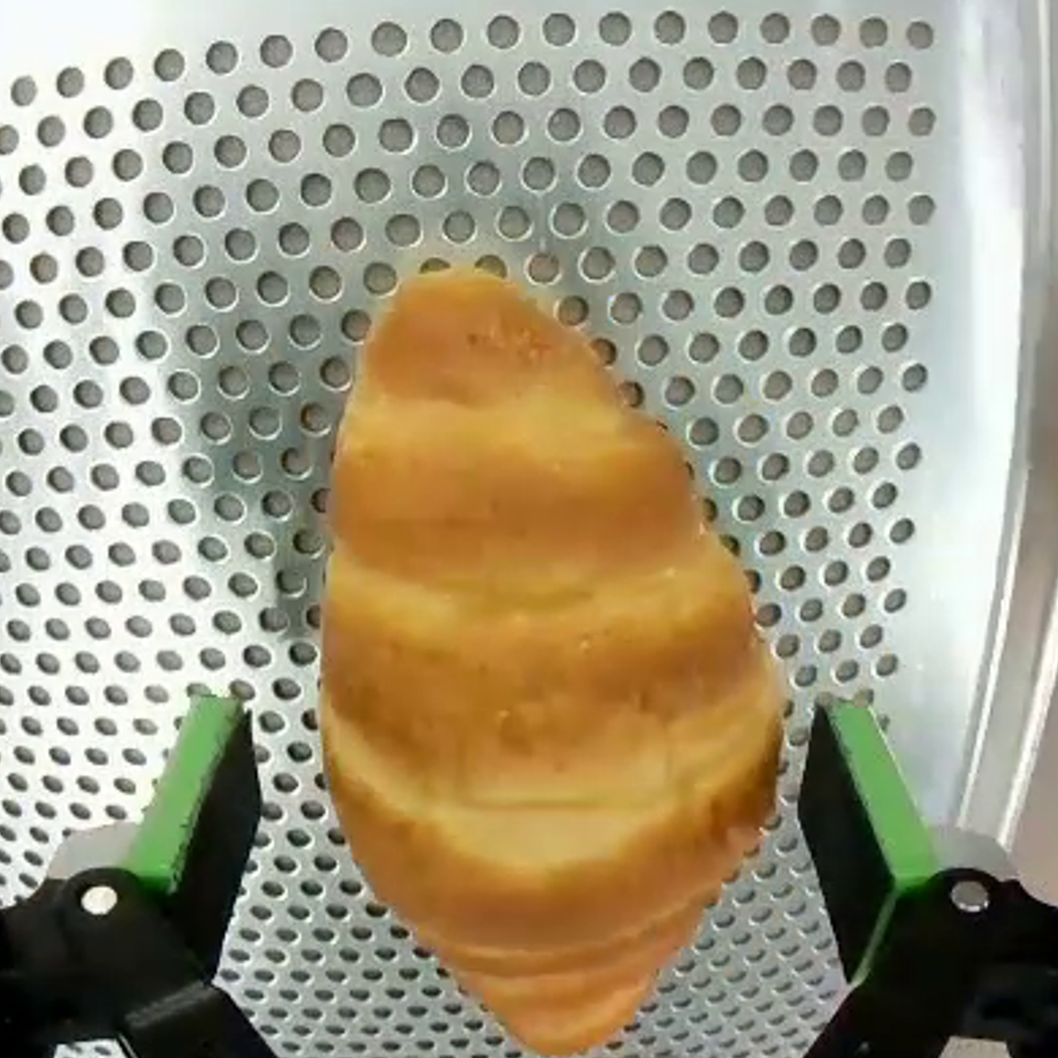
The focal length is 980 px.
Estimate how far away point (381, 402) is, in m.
0.123
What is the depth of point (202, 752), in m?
0.117
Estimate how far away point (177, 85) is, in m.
0.131
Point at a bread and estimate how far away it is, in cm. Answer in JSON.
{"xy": [541, 644], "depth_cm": 11.8}
